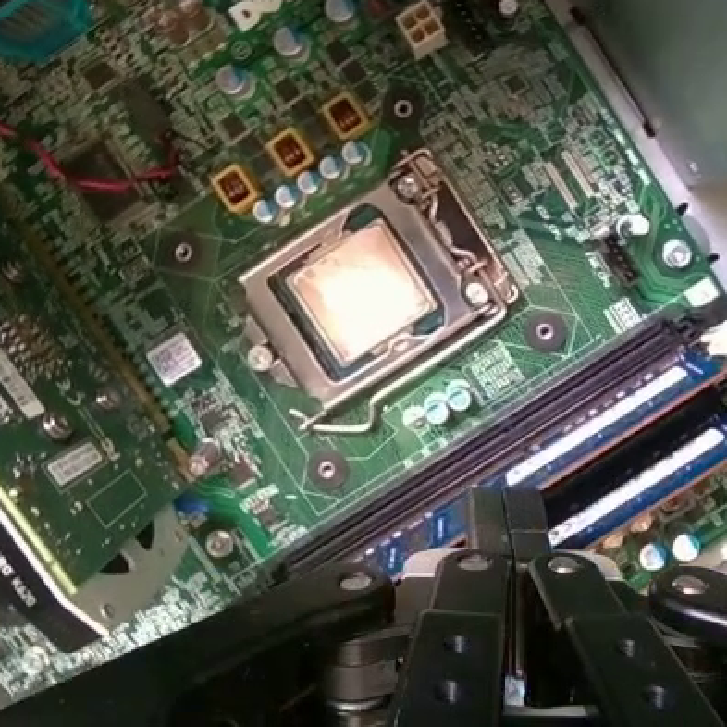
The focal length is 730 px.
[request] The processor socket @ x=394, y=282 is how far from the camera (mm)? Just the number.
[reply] 205
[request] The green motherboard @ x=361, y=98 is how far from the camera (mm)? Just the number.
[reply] 207
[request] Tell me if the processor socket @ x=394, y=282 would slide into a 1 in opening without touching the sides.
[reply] no
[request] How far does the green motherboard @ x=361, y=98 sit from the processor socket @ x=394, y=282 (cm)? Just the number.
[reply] 5
